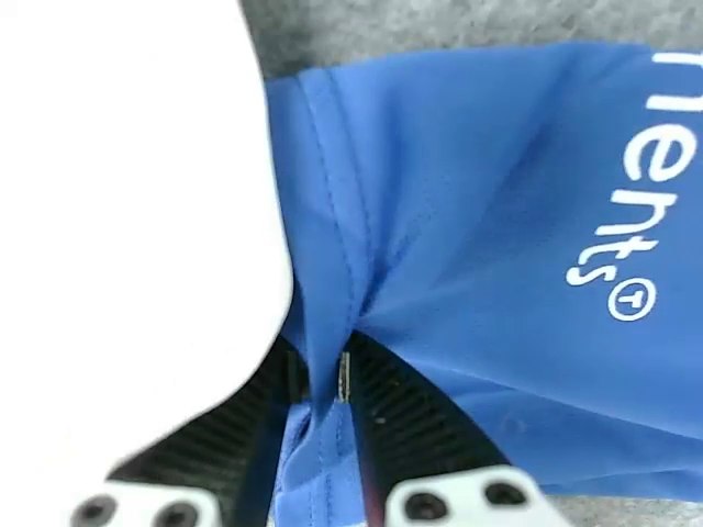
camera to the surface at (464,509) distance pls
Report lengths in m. approximately 0.071 metres
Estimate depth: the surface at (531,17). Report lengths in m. approximately 0.102 metres
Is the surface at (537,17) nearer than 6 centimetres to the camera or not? no
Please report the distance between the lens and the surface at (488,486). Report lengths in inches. approximately 3.0 inches
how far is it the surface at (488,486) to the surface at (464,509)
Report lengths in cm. approximately 0.7 centimetres
